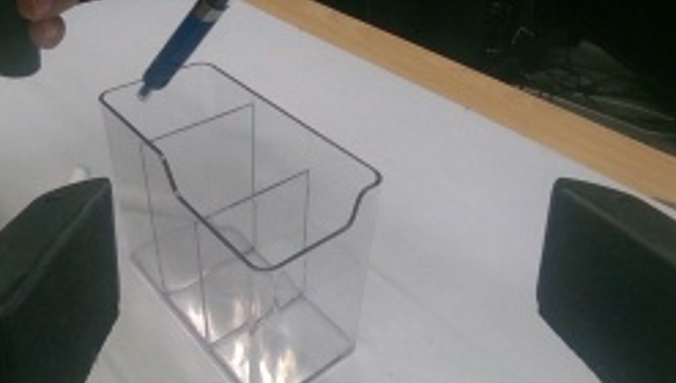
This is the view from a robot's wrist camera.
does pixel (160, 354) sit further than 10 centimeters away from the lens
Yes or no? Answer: Yes
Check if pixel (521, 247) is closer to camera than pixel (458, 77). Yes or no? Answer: Yes
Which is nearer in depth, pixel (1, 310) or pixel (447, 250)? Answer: Pixel (1, 310)
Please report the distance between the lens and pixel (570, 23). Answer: 217.0 centimeters
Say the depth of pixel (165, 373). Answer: 26.5 centimeters
